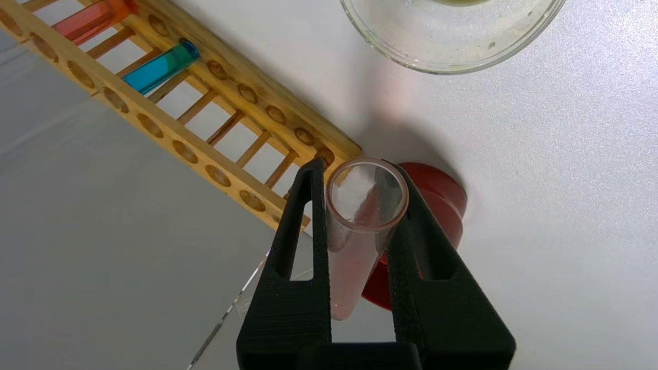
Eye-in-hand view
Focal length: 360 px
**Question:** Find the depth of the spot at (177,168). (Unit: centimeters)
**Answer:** 43.4

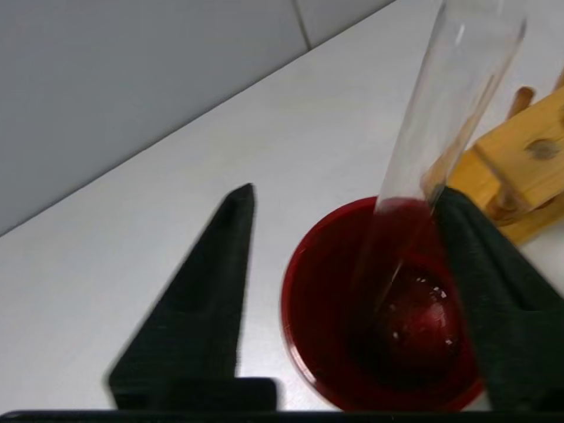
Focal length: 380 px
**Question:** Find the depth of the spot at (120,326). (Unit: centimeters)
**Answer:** 26.7

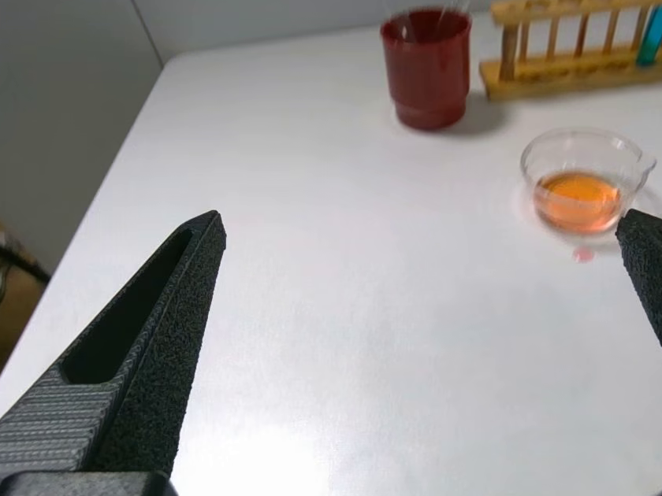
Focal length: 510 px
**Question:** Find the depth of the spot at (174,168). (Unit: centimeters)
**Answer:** 52.2

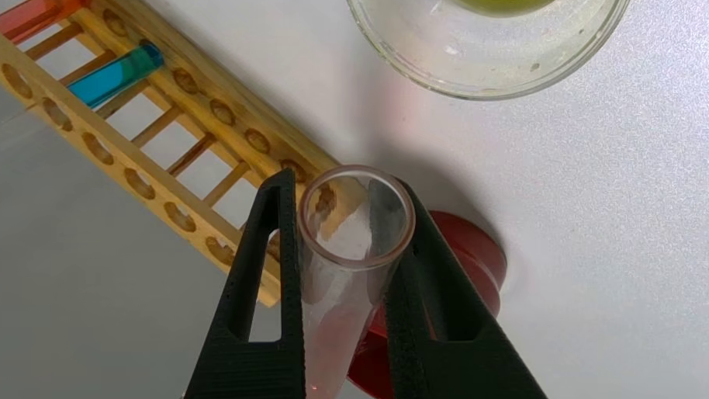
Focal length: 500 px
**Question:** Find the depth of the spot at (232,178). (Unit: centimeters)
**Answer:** 32.1

